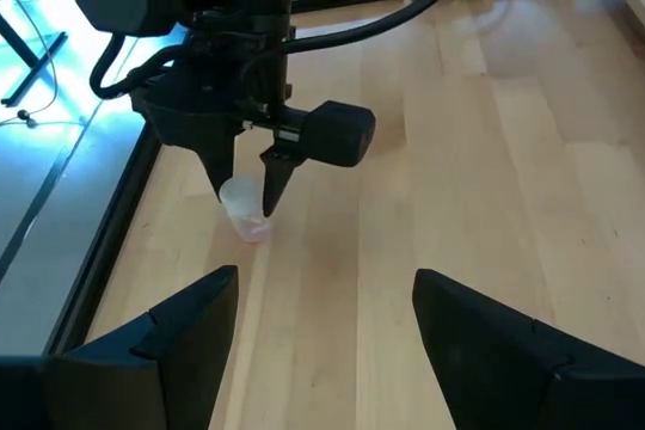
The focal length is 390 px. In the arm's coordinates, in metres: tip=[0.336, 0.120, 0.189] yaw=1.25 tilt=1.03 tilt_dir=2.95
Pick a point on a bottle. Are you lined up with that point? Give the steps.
Bottle: pixel (241, 206)
Going straight down, the gripper lands at: (370, 422)
Gap right in the picture ≈ -0.088 m
Gap up in the picture ≈ 0.163 m
Picture right, in the arm's axes = (cos(yaw), sin(yaw)) = (cos(1.25), sin(1.25)) = (0.315, 0.949)
Picture up, in the arm's axes = (-sin(yaw), cos(yaw)) = (-0.949, 0.315)
Move = gap right · picture right + gap up · picture up = -0.088 · (0.315, 0.949) + 0.163 · (-0.949, 0.315) = (-0.182, -0.032) m
New position = tip + move = (0.336, 0.120) + (-0.182, -0.032) = (0.154, 0.088) m
Length of the move = √((-0.182)² + (-0.032)²) = 0.185 m
Lined up (within 0.02 m)? 0.185 ≥ 0.02, so no
